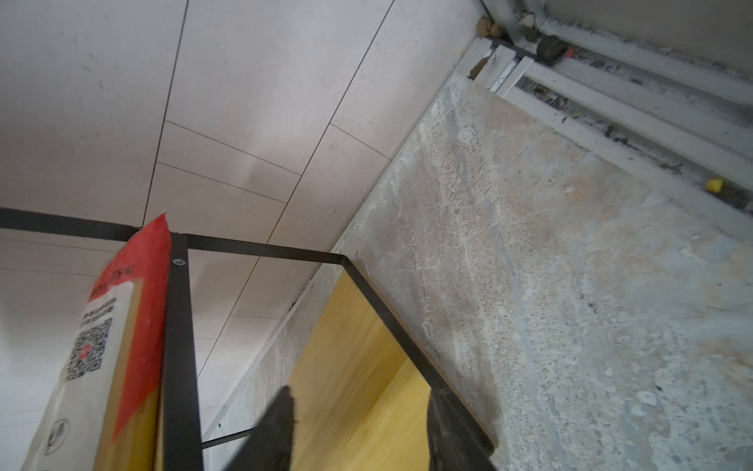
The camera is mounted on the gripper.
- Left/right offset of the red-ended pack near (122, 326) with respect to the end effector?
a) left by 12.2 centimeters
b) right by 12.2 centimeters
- a) left by 12.2 centimeters
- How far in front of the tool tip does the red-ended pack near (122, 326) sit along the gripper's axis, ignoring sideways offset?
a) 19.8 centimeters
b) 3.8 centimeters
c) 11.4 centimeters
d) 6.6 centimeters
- b) 3.8 centimeters
